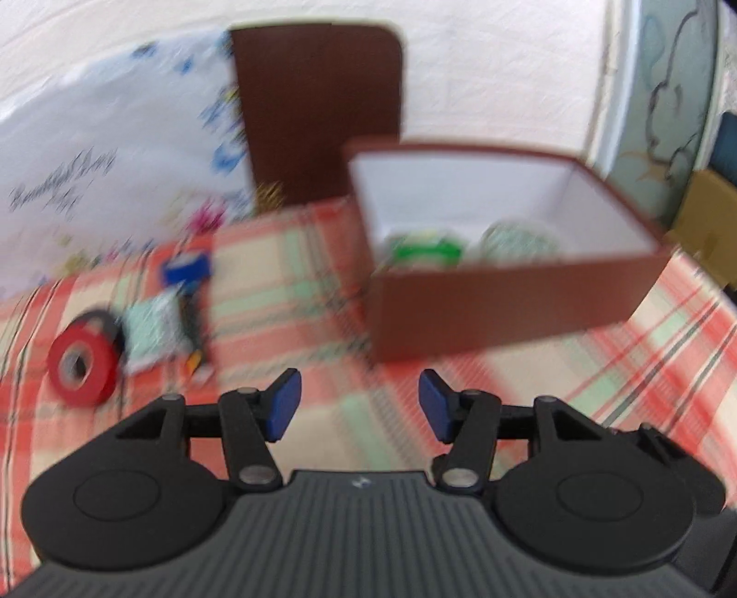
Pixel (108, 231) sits 33 cm from the camera.
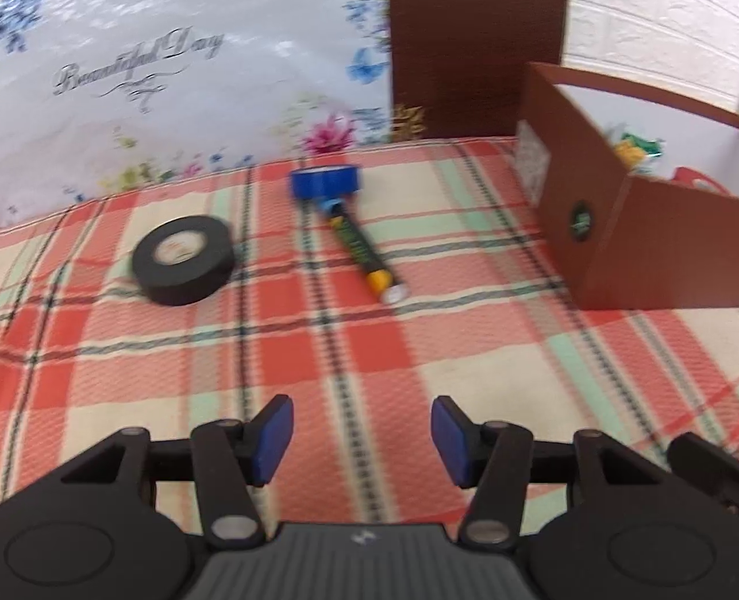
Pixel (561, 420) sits 18 cm from the camera.
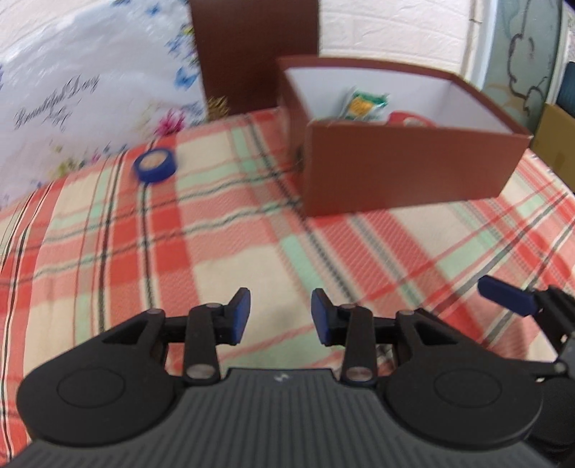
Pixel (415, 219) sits 24 cm from the camera.
